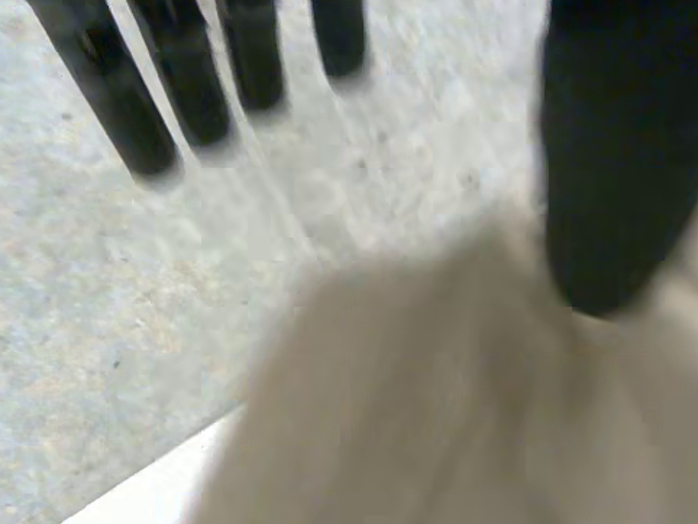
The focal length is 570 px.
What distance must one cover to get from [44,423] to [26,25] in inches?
13.95

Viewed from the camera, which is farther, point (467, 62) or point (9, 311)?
point (467, 62)

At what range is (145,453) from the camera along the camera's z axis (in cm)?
54.4

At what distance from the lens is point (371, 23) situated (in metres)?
0.601

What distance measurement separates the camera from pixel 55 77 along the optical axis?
1.623ft

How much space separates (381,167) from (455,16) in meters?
0.199

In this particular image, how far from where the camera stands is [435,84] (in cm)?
63.6

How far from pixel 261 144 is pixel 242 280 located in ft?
0.453

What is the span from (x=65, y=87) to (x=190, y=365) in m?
0.282

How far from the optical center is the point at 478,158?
662 mm

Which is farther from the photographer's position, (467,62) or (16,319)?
(467,62)

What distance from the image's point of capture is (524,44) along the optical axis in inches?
26.67

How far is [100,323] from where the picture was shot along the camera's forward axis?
1.714 ft

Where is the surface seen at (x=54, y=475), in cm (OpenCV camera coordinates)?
(-26.8, 19.4, 51.6)

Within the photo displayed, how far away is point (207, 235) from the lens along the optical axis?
554 mm

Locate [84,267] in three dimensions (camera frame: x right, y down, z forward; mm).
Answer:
(-241, 4, 514)
